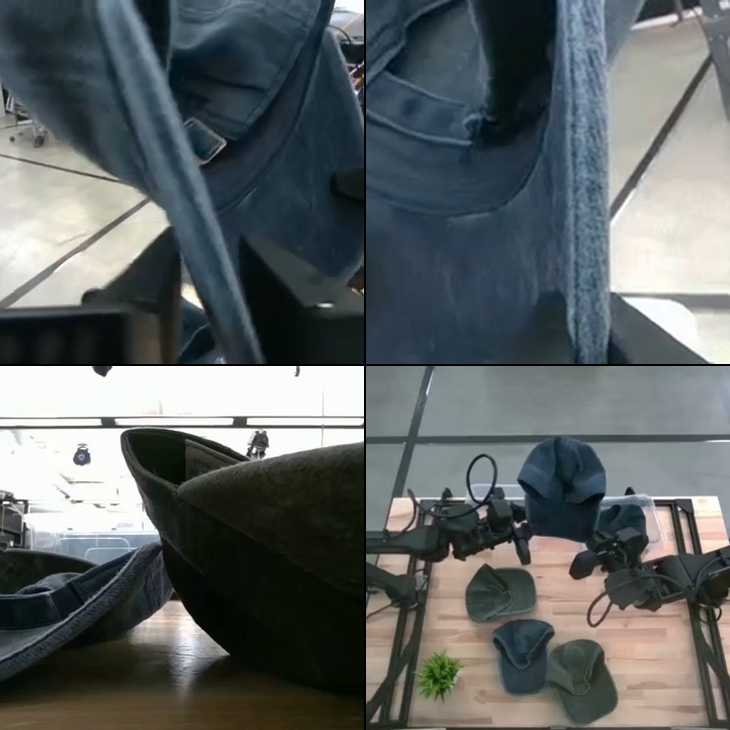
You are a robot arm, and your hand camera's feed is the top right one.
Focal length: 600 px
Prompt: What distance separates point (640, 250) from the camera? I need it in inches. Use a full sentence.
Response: Looking through the camera, point (640, 250) is about 94 in away.

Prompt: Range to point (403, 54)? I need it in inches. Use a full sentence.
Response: From where the picture was taken, point (403, 54) is about 8 in away.

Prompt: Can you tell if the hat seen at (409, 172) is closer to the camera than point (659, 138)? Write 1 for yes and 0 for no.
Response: 1

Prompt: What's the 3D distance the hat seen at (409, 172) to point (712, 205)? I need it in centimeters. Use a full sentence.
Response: A straight line from the hat seen at (409, 172) to point (712, 205) would be 245 cm long.

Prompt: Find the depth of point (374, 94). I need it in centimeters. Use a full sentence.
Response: In camera coordinates, point (374, 94) has a depth of 19 cm.

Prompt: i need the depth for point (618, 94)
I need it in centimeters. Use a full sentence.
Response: From where the picture was taken, point (618, 94) is about 413 cm away.

